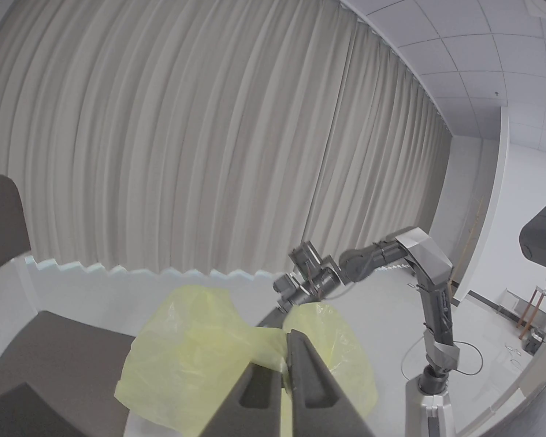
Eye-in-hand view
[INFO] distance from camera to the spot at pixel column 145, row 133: 1076 mm
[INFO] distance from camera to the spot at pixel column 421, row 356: 927 mm
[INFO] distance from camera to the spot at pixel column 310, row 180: 1621 mm
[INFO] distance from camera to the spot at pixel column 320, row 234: 1833 mm
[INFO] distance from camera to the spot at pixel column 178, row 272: 1411 mm
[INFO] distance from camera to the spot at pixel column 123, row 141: 1025 mm
